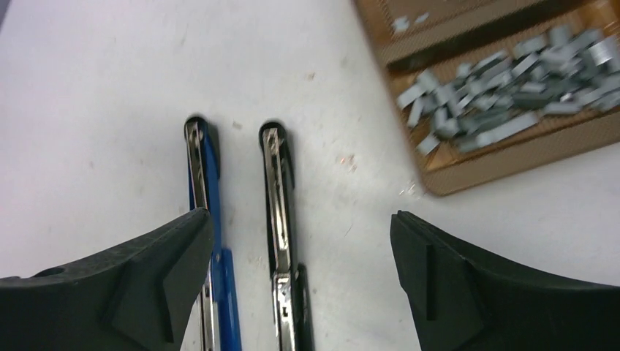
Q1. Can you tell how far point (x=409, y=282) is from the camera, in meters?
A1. Seen from the camera, point (x=409, y=282) lies at a depth of 0.118 meters.

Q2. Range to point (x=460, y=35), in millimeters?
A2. Point (x=460, y=35) is at a depth of 250 millimeters.

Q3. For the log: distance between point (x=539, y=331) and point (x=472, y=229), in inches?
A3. The segment joining point (x=539, y=331) and point (x=472, y=229) has a length of 9.6 inches.

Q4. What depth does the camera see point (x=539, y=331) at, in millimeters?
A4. Point (x=539, y=331) has a depth from the camera of 55 millimeters.

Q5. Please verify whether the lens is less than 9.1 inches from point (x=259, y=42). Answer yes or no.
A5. No

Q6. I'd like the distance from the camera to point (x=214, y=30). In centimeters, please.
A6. The depth of point (x=214, y=30) is 35.4 centimeters.

